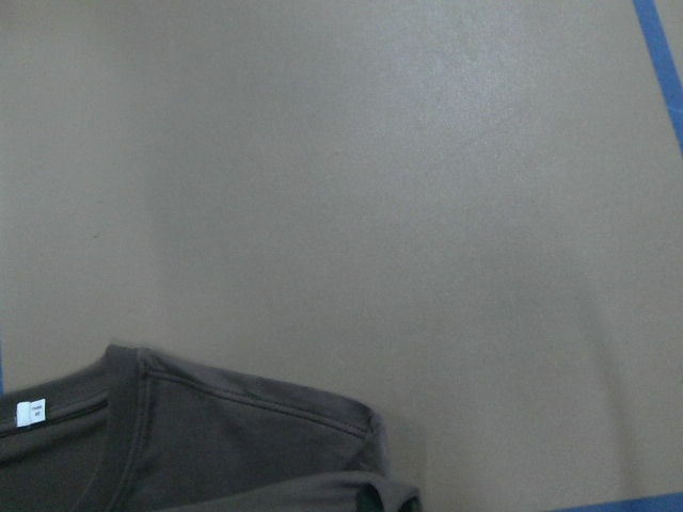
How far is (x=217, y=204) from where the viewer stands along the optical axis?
28.3 cm

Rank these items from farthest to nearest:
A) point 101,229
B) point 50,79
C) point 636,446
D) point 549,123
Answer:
point 50,79 > point 101,229 > point 549,123 > point 636,446

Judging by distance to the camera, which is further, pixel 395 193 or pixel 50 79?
pixel 50 79

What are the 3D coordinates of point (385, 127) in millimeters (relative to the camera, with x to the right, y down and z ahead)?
(24, -71, 274)

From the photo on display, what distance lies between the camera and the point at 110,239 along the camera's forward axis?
0.290 meters

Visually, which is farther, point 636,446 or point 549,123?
point 549,123

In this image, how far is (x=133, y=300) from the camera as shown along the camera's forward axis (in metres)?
0.281

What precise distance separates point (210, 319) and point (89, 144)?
137mm

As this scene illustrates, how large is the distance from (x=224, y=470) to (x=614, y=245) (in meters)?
0.228

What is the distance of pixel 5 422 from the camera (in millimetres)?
280

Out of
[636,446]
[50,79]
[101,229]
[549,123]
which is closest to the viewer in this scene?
[636,446]

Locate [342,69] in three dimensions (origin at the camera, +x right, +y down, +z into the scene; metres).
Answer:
(0.000, -0.106, 0.284)

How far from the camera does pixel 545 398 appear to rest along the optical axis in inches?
9.37

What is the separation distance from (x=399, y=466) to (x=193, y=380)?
0.117 metres

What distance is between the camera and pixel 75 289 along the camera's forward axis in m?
0.289

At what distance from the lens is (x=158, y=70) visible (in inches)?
11.96

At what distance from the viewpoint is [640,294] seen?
9.38 inches

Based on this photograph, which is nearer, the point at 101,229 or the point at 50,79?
the point at 101,229

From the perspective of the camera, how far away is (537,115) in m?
0.261

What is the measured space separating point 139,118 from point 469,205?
203mm

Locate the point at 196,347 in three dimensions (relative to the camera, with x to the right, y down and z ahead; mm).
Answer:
(-80, 51, 270)

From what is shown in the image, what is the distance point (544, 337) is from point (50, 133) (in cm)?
31.3

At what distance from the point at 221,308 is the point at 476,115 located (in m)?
0.174
